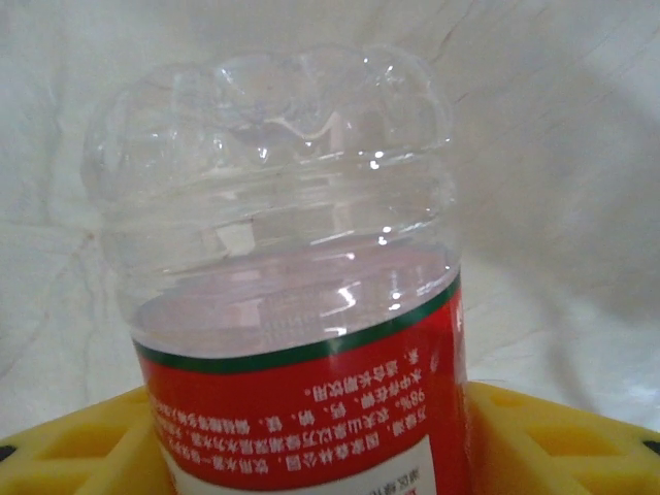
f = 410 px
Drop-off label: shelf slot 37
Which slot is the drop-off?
Slot 37

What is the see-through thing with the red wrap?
It is a clear plastic bottle.

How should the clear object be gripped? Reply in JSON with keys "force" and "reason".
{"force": "gentle", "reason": "thin plastic can dent"}

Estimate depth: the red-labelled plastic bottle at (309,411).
5.2 centimeters.

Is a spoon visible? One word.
No

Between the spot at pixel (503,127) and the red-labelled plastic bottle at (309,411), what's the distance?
17.8 centimeters.

